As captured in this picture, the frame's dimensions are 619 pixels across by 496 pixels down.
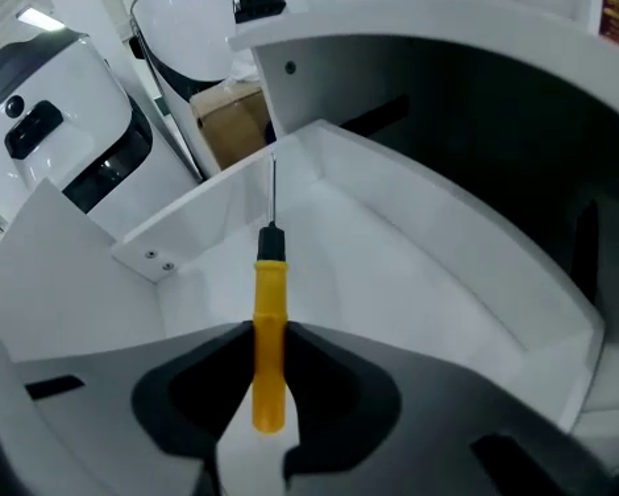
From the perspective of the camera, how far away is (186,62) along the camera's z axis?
0.326 m

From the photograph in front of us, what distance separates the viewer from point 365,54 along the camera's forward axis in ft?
0.640

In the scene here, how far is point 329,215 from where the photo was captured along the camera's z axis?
223mm

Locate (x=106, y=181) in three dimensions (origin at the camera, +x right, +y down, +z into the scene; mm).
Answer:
(-549, -170, 347)

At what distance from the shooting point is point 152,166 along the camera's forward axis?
453 mm

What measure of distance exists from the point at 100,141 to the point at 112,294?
49.8 cm

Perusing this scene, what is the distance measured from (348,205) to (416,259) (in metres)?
0.093

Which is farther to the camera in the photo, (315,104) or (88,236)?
(315,104)

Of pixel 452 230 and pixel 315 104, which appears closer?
pixel 452 230

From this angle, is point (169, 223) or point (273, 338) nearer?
point (273, 338)

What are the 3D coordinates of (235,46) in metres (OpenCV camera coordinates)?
(-0.060, -0.187, 0.121)

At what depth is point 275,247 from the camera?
0.114 meters

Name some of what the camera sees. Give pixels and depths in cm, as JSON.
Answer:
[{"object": "screwdriver", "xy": [268, 309], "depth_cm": 10.7}, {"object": "open drawer", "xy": [424, 282], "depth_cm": 17.4}]

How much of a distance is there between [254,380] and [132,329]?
132 millimetres

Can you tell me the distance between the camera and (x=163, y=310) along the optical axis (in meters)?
0.189

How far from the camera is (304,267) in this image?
0.198 m

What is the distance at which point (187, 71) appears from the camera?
347 mm

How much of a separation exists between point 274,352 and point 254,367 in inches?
0.56
